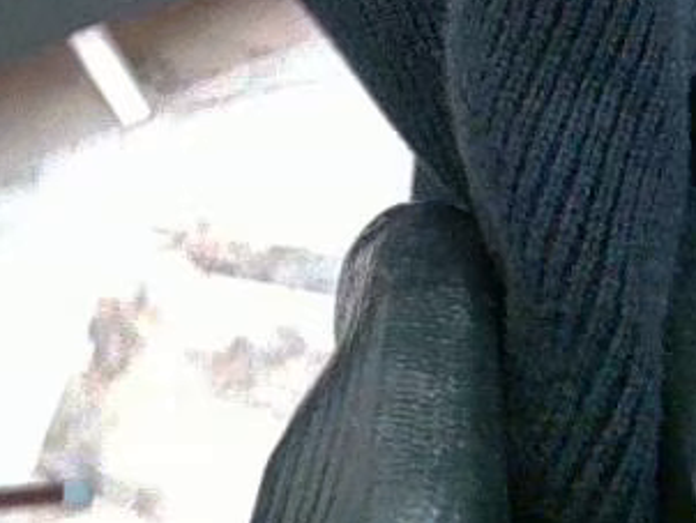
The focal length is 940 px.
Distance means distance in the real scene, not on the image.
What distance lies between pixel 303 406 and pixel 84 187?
121.7cm

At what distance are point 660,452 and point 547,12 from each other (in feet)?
0.10

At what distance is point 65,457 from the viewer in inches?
40.02

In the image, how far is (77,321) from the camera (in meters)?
1.11

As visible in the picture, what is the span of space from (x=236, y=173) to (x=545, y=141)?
1131 millimetres

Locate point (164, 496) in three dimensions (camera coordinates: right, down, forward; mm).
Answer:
(-174, 227, 958)

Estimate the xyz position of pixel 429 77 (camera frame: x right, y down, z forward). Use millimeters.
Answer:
(7, -16, 80)

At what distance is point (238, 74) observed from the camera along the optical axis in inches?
50.57

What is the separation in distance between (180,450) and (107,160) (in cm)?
44.7

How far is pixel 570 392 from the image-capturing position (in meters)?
0.06

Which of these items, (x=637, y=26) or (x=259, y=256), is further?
(x=259, y=256)

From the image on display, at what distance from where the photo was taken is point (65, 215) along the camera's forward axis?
47.95 inches

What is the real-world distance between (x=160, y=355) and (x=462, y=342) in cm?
101.4

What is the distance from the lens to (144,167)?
4.032ft

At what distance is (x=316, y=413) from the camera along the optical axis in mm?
65

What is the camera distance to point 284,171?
3.797 ft

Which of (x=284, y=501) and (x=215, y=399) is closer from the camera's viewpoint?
(x=284, y=501)

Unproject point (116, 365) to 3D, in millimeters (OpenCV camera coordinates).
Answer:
(-246, 110, 1063)

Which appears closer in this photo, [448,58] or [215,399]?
[448,58]

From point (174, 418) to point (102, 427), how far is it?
3.06 inches

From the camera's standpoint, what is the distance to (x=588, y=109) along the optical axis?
62 millimetres
